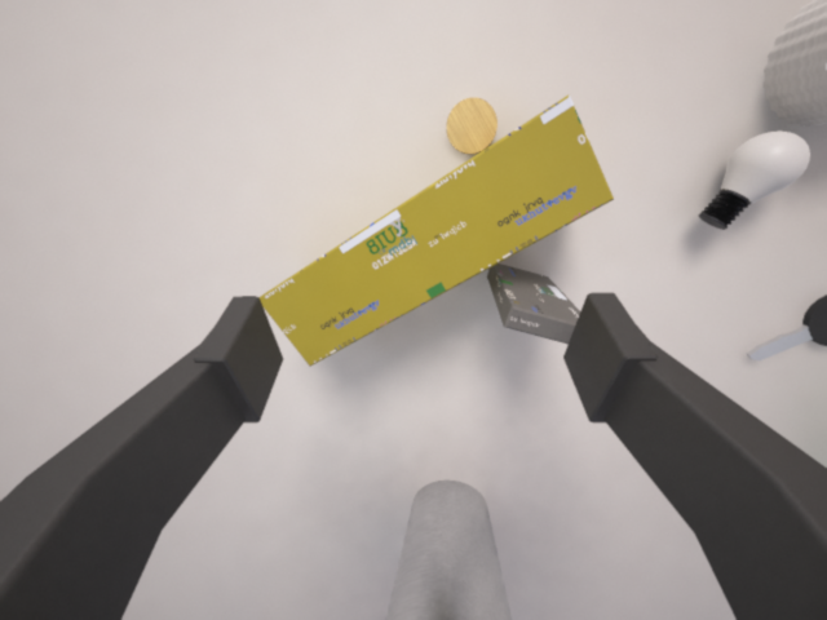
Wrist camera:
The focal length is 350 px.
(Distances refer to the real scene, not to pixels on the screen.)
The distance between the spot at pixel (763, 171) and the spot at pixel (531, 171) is 9.4 cm.
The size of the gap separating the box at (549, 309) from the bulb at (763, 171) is 6.3 cm.
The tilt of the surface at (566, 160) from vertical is 90°.
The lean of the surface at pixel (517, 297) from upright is 0°.
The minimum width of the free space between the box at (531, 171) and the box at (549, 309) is 1.0 cm.
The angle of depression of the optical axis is 68°.
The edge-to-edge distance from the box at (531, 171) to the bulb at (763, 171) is 5.1 cm.
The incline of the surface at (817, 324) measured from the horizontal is 0°.
